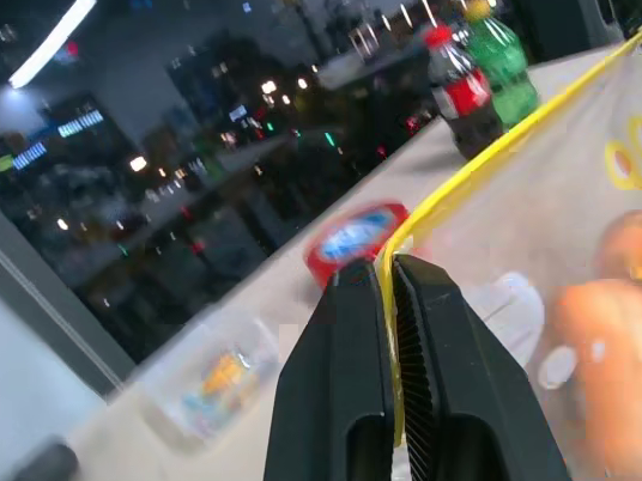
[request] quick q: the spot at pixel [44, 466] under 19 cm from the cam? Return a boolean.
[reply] False
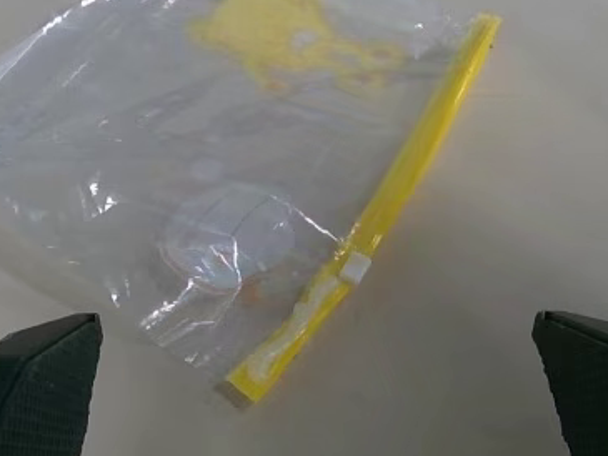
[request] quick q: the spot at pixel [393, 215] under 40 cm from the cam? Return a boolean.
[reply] True
